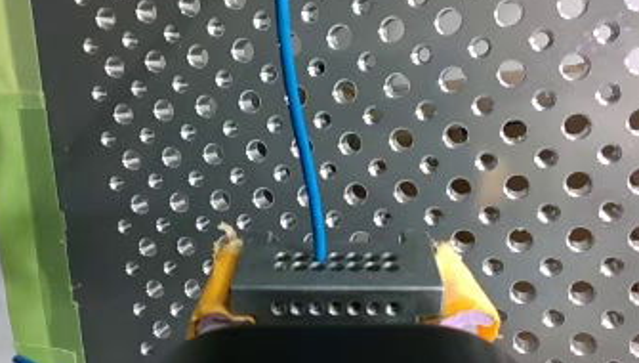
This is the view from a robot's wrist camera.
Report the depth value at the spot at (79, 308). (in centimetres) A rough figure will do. Estimated at 28 cm.
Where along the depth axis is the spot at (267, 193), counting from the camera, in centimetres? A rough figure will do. 24 cm, roughly.
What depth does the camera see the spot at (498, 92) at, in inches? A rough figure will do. I'd say 8 in.
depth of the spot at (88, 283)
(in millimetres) Close to 276 mm.
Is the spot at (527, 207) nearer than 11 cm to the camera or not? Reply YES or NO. NO
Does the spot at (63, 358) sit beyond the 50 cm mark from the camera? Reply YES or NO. NO
